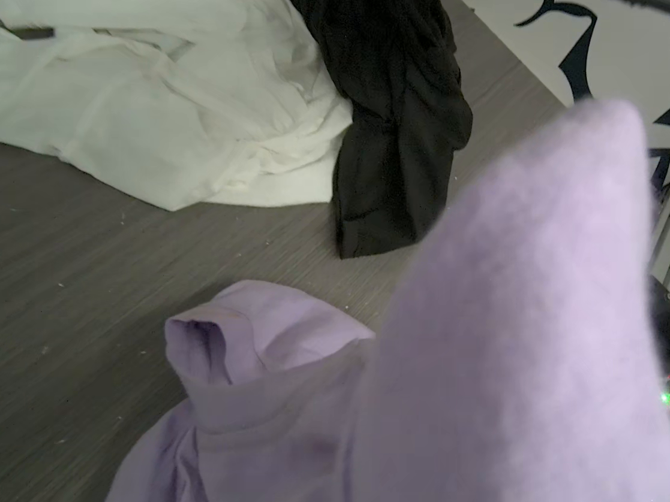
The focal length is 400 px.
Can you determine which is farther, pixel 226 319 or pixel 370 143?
pixel 370 143

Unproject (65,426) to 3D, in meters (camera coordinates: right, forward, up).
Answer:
(-0.163, 0.299, -0.104)

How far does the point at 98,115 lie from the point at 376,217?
0.224 metres

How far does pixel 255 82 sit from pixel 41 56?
14.7cm

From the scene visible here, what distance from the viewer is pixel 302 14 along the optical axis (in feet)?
1.427

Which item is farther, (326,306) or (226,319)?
(326,306)

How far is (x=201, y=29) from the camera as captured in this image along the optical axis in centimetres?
40.4

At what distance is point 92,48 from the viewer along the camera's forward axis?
0.380 metres

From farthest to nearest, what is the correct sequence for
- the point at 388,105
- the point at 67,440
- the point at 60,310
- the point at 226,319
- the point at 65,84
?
the point at 388,105, the point at 65,84, the point at 60,310, the point at 67,440, the point at 226,319

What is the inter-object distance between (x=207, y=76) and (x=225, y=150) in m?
0.072

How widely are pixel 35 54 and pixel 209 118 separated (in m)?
0.122

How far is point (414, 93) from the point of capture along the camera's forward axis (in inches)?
15.27

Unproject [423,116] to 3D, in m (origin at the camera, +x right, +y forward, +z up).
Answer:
(0.089, 0.386, 0.123)

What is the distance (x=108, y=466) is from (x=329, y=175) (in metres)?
0.263

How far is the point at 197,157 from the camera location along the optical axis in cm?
35.9

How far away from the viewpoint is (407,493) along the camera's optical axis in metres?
0.059

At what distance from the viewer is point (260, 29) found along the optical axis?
410 millimetres

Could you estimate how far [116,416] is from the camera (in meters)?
0.304

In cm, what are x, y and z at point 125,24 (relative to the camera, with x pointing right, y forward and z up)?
(-17.2, 40.4, 18.2)

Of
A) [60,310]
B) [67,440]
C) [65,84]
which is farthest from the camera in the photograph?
[65,84]

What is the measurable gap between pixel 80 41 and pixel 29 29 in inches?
2.42

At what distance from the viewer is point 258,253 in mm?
367

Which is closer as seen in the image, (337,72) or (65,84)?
(65,84)
